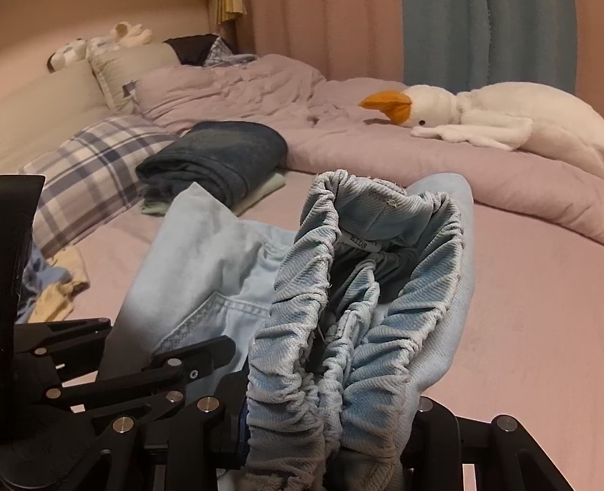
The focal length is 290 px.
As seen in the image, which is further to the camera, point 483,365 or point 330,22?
point 330,22

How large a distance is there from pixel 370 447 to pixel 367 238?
0.233 ft

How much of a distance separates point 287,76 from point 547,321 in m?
1.132

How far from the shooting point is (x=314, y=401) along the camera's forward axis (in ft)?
0.246

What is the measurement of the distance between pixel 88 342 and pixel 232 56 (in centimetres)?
130.9

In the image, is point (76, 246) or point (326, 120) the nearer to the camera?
point (76, 246)

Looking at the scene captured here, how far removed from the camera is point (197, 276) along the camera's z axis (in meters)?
0.167

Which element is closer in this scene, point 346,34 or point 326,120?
point 326,120

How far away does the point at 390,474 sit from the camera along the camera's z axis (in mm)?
58

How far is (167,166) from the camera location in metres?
0.445

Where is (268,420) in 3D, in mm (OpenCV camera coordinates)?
(-9, 46, 68)

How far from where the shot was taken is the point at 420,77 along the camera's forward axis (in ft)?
3.343

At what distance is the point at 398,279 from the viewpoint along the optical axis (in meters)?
0.113

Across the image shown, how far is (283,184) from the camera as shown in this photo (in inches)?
21.24

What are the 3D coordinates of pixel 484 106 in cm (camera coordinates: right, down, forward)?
(43.1, -35.0, 55.4)

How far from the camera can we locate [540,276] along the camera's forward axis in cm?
27.7

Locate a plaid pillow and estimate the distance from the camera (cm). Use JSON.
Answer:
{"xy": [91, 172], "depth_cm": 48.2}

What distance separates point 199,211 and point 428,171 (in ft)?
1.298
